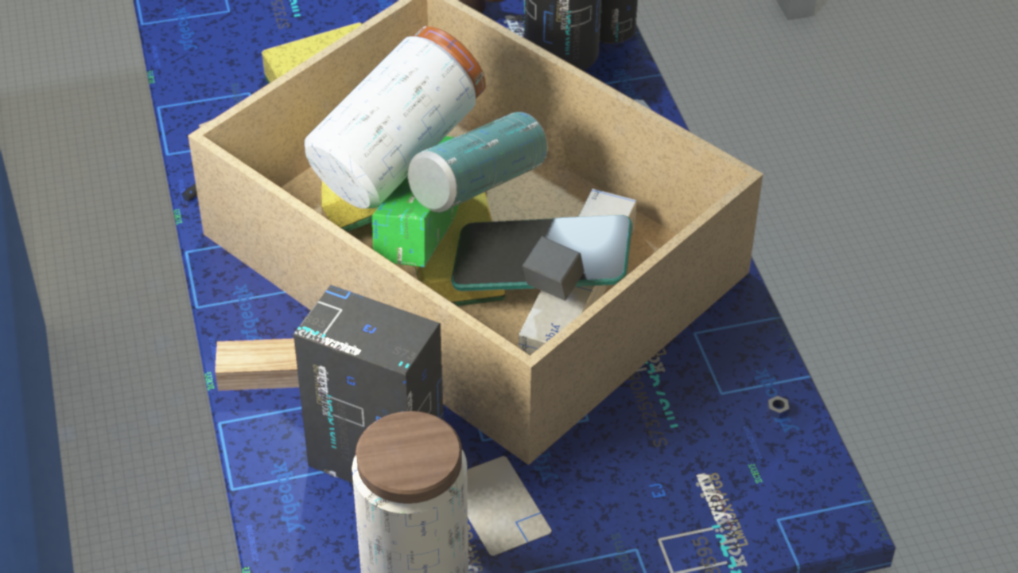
Any idea how wide the can at (477,161) is?
0.05 metres
